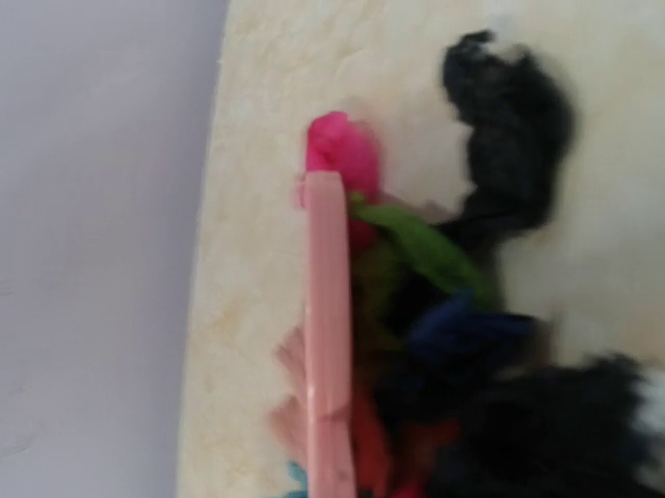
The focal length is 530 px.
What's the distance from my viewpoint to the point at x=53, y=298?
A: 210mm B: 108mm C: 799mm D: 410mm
D

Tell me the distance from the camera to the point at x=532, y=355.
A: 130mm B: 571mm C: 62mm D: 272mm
A

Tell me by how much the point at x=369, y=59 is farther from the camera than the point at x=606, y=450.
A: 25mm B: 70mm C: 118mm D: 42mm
C

